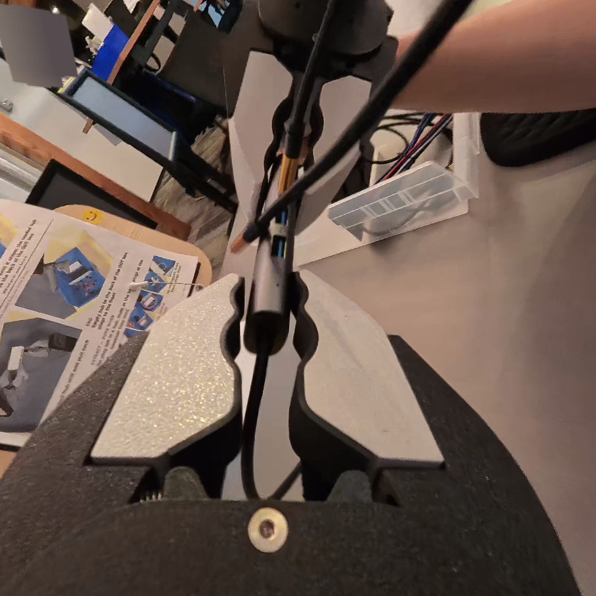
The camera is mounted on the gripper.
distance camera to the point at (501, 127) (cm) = 38.3
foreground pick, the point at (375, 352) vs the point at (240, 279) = point at (375, 352)
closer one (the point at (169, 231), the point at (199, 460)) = point at (199, 460)
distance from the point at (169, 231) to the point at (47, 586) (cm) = 335.8
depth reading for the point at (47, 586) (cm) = 4.1
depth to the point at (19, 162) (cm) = 381.9
